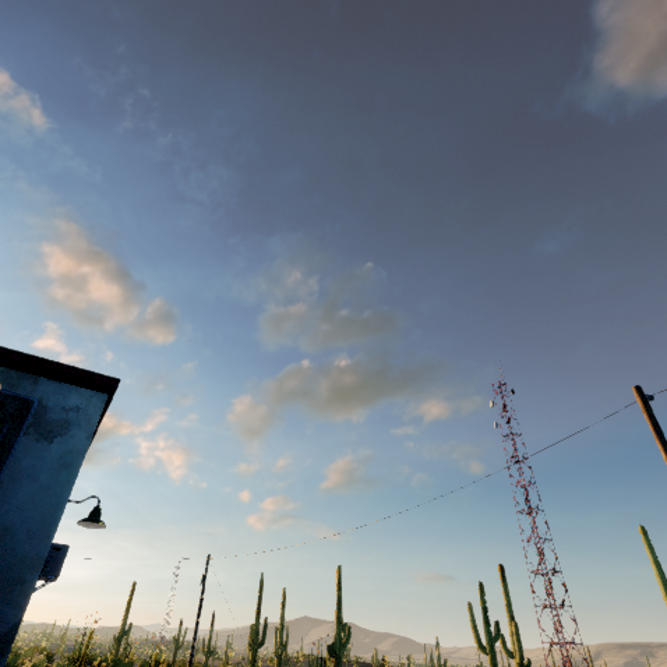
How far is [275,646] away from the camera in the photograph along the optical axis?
5344 centimetres

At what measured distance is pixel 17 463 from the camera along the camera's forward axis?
5.98 meters

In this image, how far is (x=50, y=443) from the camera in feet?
20.6

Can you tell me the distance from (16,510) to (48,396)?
152 centimetres

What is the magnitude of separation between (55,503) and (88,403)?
1.40m

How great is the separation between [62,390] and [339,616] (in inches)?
1627

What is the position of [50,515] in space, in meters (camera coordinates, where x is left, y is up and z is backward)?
(3.68, -2.30, -5.93)

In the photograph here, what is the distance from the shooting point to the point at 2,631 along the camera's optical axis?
523 centimetres

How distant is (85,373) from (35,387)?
2.19ft

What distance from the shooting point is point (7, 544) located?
5.57 meters

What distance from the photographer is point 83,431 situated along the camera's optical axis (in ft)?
21.5

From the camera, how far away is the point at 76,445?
6437mm

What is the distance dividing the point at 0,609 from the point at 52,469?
5.09 feet

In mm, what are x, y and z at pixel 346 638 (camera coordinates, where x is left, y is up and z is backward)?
(-971, -24942, -39760)

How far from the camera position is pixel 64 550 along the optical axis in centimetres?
895

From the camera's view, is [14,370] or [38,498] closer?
[38,498]

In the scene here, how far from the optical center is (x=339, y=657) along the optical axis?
128ft

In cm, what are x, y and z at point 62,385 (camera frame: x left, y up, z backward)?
(409, -73, -669)

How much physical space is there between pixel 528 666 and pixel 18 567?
42113 millimetres
